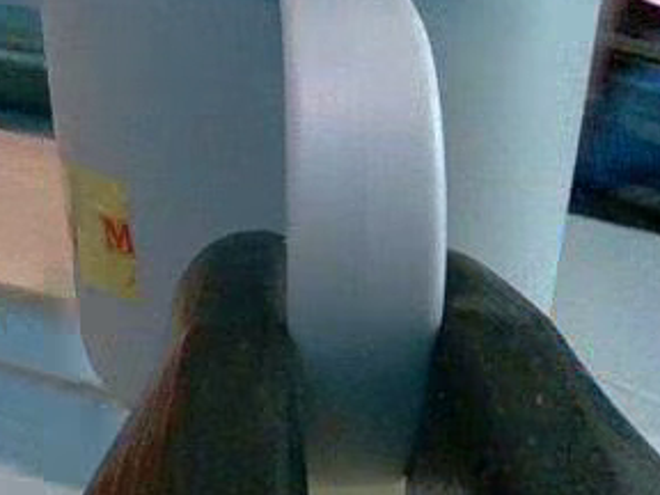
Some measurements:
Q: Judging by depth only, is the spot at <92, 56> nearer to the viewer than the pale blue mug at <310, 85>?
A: Nope.
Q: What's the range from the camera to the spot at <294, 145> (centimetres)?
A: About 7.6 centimetres.
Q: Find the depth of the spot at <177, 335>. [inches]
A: About 3.0 inches.
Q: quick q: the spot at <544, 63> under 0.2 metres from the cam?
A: Yep.
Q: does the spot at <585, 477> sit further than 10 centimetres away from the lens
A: Nope.
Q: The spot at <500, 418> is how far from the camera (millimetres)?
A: About 68 millimetres.
